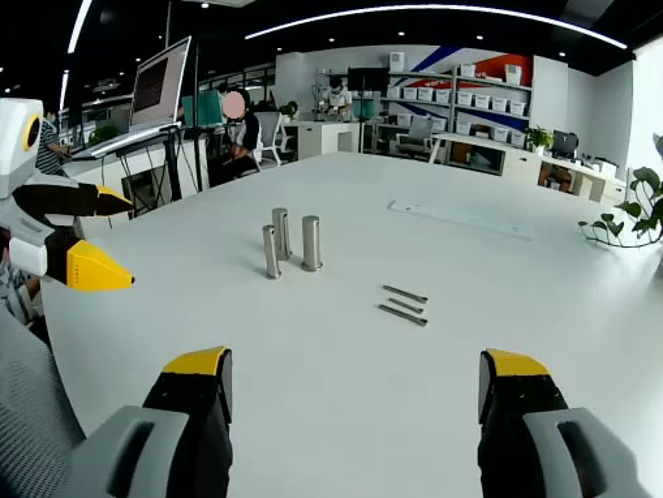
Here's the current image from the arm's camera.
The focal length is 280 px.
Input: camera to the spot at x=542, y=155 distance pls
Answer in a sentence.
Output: It's about 2245 millimeters away.
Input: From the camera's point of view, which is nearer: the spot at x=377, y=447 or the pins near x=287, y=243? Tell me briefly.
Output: Looks like the spot at x=377, y=447.
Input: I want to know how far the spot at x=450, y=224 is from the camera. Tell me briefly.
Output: Close to 467 millimeters.
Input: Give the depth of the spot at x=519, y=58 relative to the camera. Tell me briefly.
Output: Close to 3285 millimeters.
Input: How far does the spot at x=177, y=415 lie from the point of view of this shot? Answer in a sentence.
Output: That's 83 millimeters.
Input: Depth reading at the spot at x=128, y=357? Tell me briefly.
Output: Approximately 189 millimeters.
